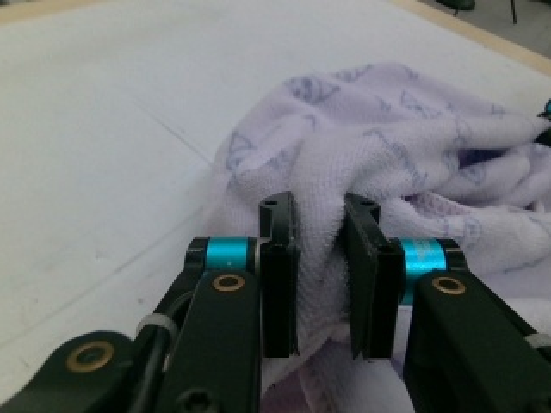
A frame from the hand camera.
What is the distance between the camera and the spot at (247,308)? roughly 6.3cm
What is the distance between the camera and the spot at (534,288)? roughly 15.5cm
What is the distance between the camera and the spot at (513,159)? roughly 18.0cm
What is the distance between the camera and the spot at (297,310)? roughly 9.1cm
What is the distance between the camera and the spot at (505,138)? roughly 18.2cm
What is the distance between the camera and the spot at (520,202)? roughly 17.6cm
